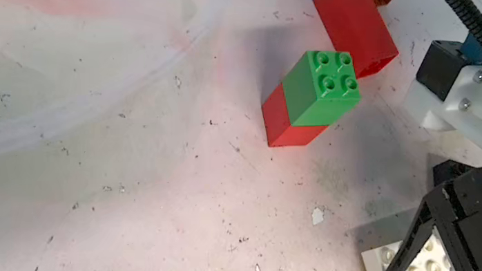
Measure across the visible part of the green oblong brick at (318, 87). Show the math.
Actual span ≈ 4.8 cm
Edge pixels: (285, 94), (357, 80)
Span in the image = √((357 - 285)² + (94 - 80)²) = 73 px
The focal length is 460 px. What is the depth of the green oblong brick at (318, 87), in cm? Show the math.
Distance from the camera = focal length · actual span / span in the image = 460 · 4.8 / 73 = 30.2 cm
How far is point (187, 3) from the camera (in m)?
0.36
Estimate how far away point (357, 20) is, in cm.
37.3
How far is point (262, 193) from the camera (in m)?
0.33
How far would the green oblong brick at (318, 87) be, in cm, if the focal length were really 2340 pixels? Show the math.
Distance from the camera = focal length · actual span / span in the image = 2340 · 4.8 / 73 = 153.9 cm
